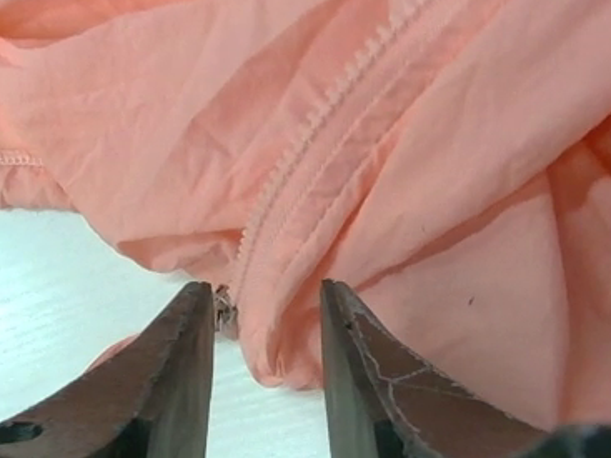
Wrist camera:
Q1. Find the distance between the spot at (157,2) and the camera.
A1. 9.3 inches

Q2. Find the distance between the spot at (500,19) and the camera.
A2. 5.5 inches

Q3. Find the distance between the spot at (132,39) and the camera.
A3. 8.7 inches

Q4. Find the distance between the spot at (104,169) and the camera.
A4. 8.8 inches

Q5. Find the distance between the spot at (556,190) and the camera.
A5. 6.0 inches

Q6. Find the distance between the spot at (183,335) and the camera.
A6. 4.3 inches

